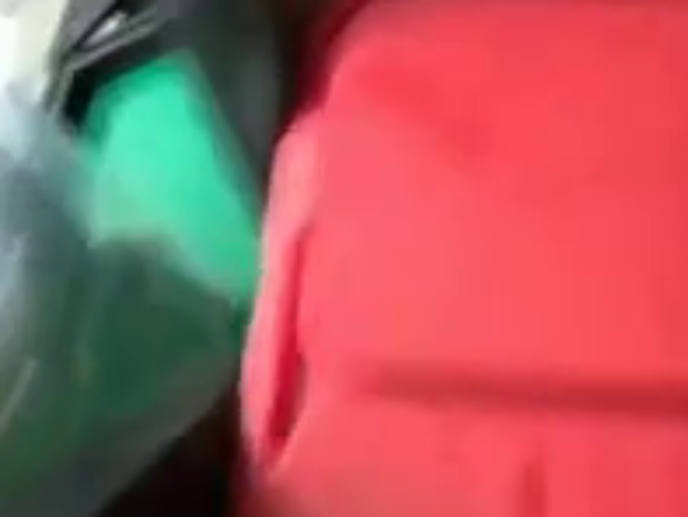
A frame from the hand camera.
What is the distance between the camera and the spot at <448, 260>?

~90 mm

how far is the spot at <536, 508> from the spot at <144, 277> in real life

~361 mm

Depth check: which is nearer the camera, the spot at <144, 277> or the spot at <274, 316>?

The spot at <274, 316>

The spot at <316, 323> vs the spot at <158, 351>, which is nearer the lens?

The spot at <316, 323>

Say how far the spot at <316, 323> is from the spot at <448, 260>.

~12 mm

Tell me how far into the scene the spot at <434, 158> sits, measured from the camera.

~93 mm

